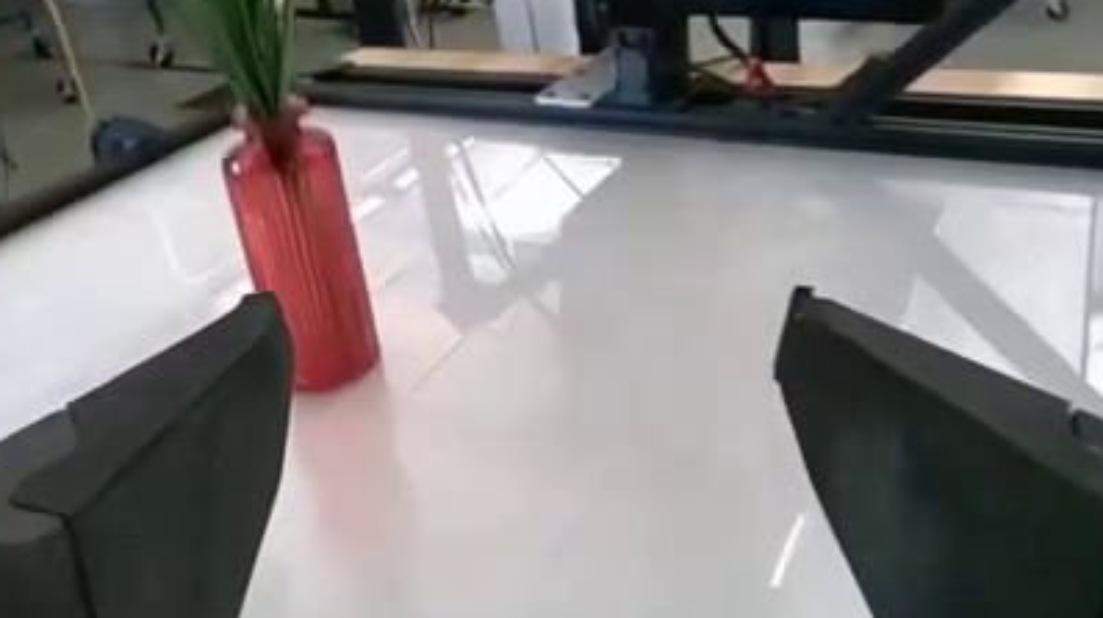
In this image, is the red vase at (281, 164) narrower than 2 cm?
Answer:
No
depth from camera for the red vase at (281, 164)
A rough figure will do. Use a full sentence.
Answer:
The camera's distance to the red vase at (281, 164) comes out to 38 cm.
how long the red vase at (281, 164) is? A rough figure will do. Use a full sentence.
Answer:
At full length, the red vase at (281, 164) measures close to 13 cm.
